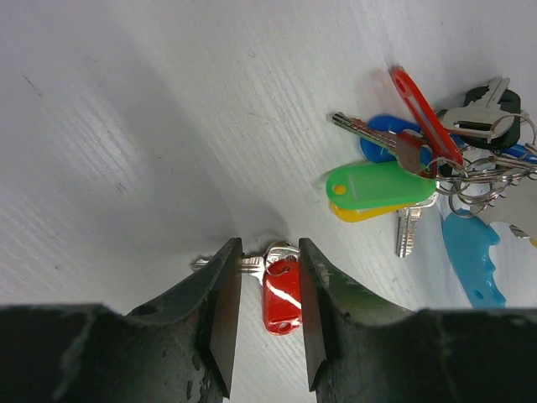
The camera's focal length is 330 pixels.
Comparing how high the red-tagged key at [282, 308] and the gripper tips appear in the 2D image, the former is lower.
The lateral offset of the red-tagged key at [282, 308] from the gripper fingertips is 7 mm to the right.
